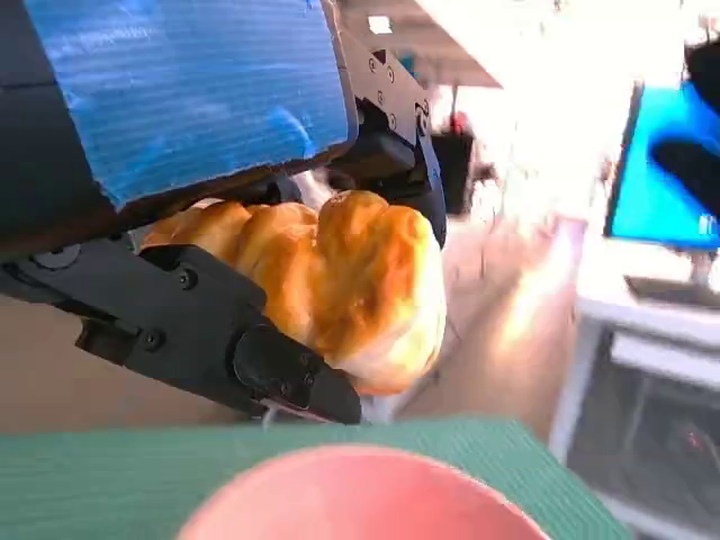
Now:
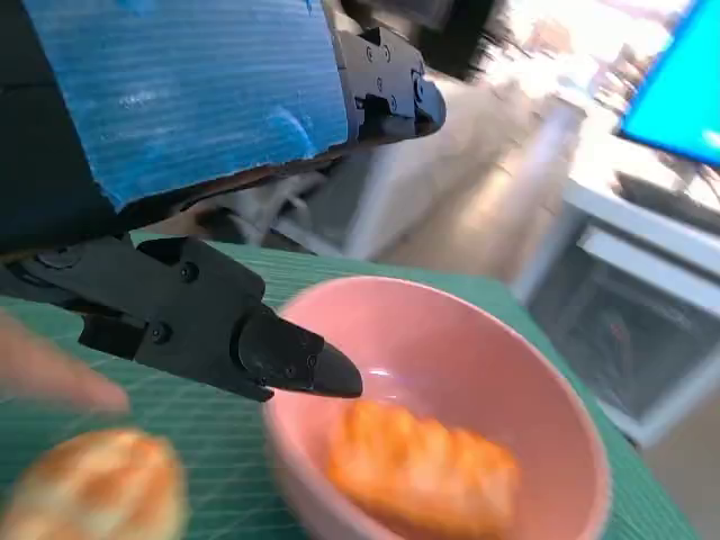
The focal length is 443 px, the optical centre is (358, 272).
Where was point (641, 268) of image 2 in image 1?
[687, 368]
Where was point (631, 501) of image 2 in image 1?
out of view
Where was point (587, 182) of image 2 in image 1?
[596, 289]
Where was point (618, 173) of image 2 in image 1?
[625, 277]
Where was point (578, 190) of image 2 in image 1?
[589, 299]
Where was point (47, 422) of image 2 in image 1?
out of view
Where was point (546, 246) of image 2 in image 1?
[577, 362]
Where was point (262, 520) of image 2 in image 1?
out of view
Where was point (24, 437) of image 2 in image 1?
out of view
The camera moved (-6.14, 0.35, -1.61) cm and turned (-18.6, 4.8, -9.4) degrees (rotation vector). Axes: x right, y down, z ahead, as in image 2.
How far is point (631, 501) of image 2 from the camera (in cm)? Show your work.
Same point in image 1: out of view, so can't triangulate
Depth ≈ 35.7 cm
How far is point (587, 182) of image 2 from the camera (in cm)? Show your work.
Same point in image 1: (596, 289)
Lens distortion: small
Corrected for the turn = (596, 289) rotated by (18.6, -4.8, 9.4) degrees = (562, 181)
Disparity in x = 562 - 587 = -25 px
Pixels from centre = 562 - 358 = 204 px
Depth = (focal length * move right - pixels from centre * move ahead) / disparity = (443 * (-6.14) - 204 * (-1.61)) / (-25) = (-2720.02 - (-328.44)) / (-25) = -2391.58 / (-25) = 95.7 cm
